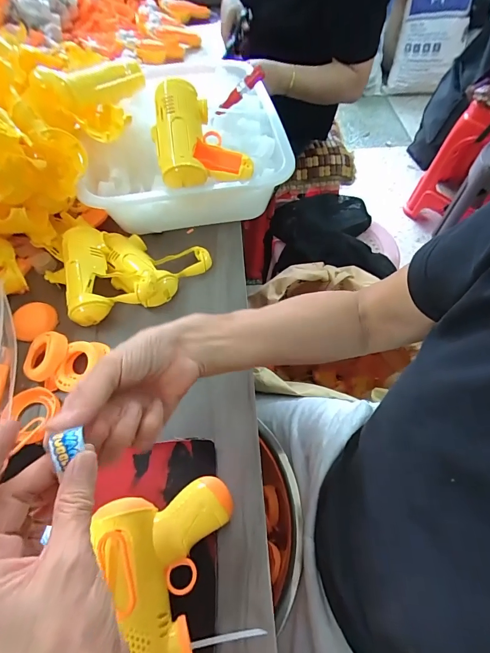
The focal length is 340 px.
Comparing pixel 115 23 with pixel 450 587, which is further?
pixel 115 23

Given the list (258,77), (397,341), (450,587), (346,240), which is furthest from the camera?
(346,240)

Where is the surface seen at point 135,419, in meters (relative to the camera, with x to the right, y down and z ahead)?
(-0.078, 0.066, 0.245)

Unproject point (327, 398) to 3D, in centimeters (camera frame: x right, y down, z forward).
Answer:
(13.7, 11.9, 56.9)

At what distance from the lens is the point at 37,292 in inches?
18.61

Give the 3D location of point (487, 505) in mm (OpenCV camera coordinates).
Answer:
(122, 90, 173)

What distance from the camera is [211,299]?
48.6cm

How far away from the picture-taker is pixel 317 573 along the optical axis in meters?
0.368

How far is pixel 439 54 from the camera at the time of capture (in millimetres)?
1832

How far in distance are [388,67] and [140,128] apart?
81.69 inches

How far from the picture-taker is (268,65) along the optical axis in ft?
2.371

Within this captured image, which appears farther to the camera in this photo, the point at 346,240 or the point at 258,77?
the point at 346,240

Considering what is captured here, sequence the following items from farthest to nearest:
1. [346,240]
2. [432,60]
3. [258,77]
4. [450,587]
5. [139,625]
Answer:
[432,60] > [346,240] > [258,77] > [139,625] > [450,587]

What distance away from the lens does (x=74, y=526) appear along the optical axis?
179 millimetres

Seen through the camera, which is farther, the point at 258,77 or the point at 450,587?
the point at 258,77

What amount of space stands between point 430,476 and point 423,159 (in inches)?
70.44

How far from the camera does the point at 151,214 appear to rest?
47.6cm

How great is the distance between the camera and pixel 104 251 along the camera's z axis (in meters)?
0.460

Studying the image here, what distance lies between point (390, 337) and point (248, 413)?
16.5 centimetres

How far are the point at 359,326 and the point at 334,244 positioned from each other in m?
0.516

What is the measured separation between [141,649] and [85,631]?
0.369 ft

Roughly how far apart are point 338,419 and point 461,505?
0.299 m

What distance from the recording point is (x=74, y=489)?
0.633 feet
